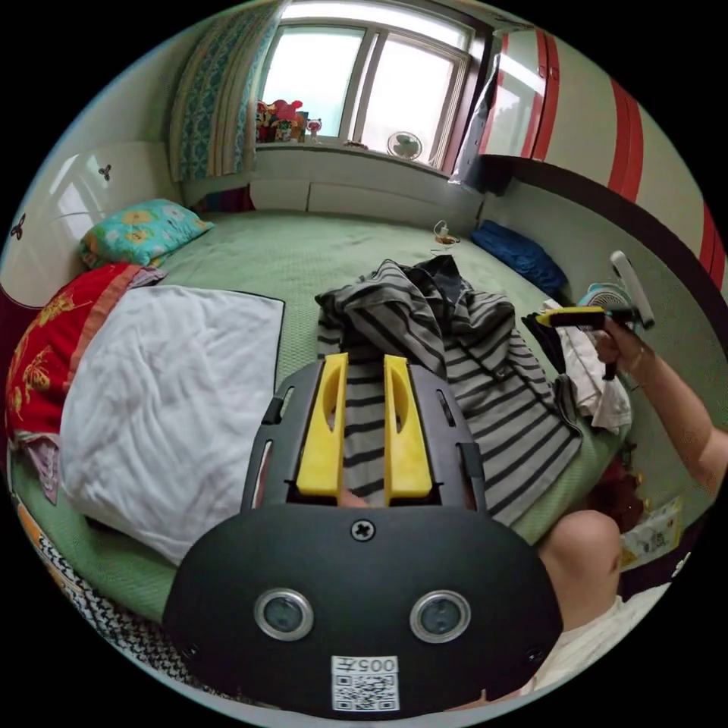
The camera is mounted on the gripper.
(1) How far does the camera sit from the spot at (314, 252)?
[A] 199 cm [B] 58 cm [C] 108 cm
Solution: [B]
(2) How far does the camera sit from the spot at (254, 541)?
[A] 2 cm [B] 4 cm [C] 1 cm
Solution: [B]
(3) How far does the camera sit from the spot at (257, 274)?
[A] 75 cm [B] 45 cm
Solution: [B]
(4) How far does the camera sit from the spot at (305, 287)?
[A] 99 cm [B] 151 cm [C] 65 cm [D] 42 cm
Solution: [D]
